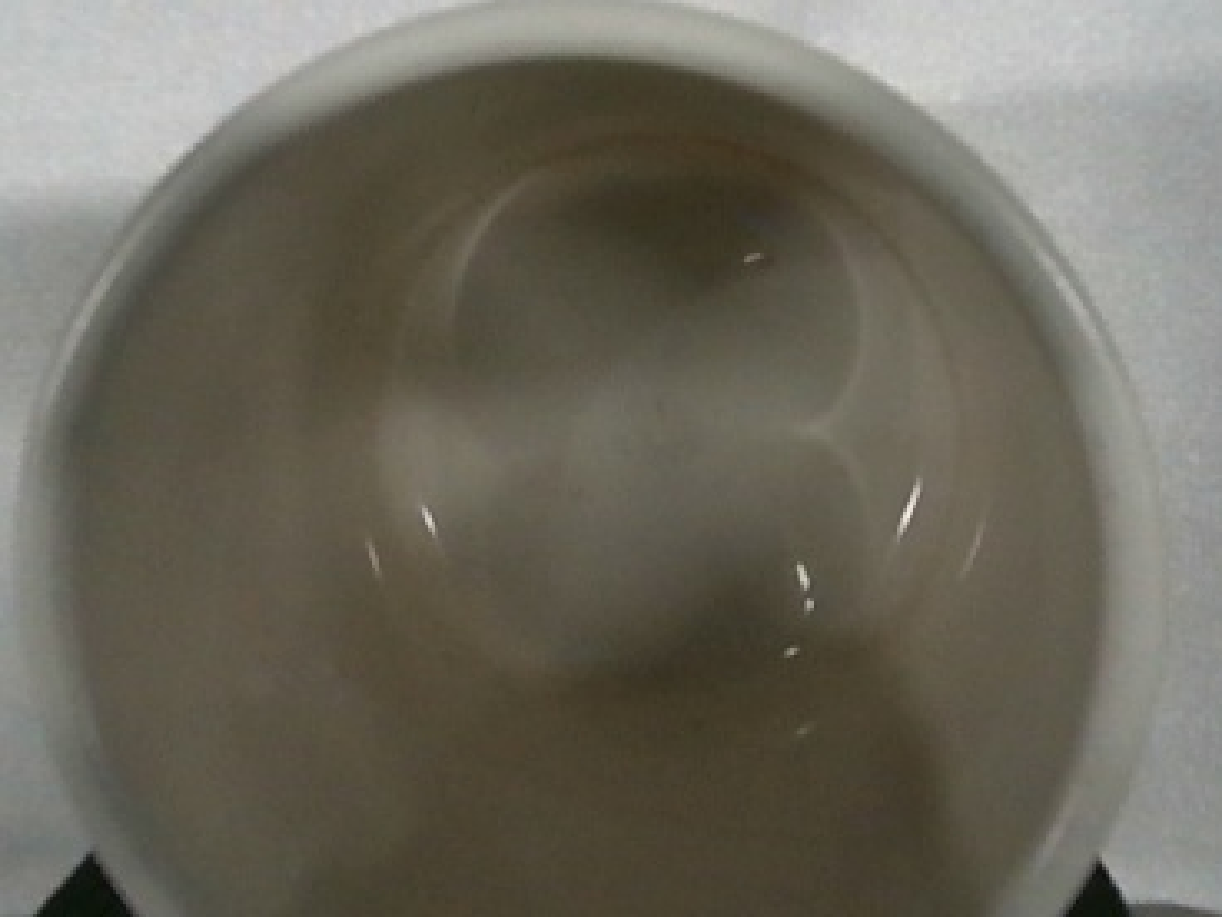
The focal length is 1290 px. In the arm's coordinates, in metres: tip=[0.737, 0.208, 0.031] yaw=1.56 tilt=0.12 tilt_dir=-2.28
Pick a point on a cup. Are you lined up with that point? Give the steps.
Cup: at (592, 589)
Going straight down, the gripper lands at: (606, 779)
Gap right in the image ≈ -0.005 m
Gap up in the image ≈ 0.019 m
Image right, in the arm's axes = (cos(yaw), sin(yaw)) = (cos(1.56), sin(1.56)) = (0.011, 1.000)
Image up, in the arm's axes = (-sin(yaw), cos(yaw)) = (-1.000, 0.011)
Move = gap right · image right + gap up · image up = -0.005 · (0.011, 1.000) + 0.019 · (-1.000, 0.011) = (-0.019, -0.005) m
Goal = tip + move = (0.737, 0.208) + (-0.019, -0.005) = (0.718, 0.203) m
Length of the move = √((-0.019)² + (-0.005)²) = 0.01965 m
Lined up (within 0.02 m)? 0.01965 < 0.02, so yes
